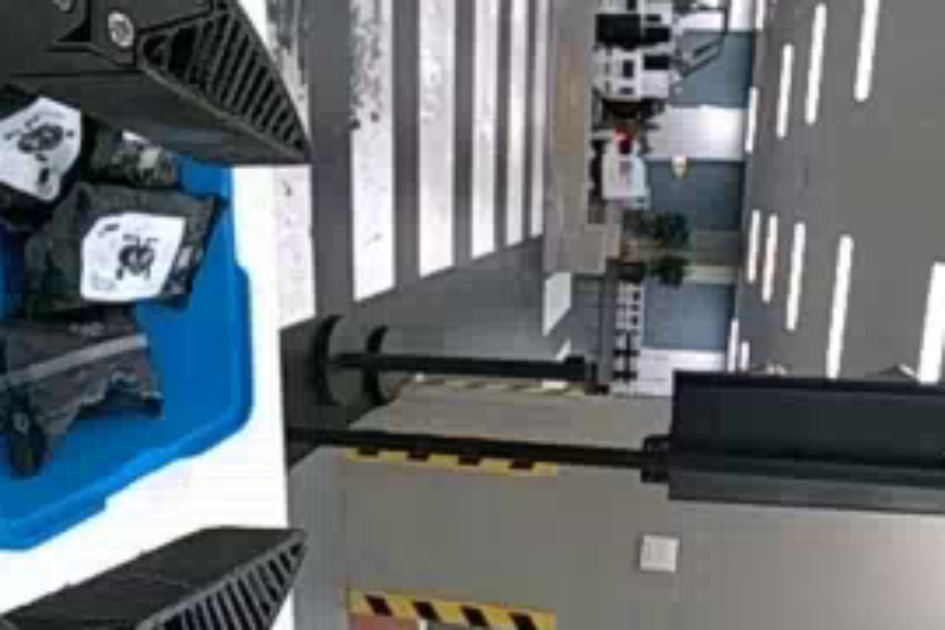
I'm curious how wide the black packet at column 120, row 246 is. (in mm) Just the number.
73

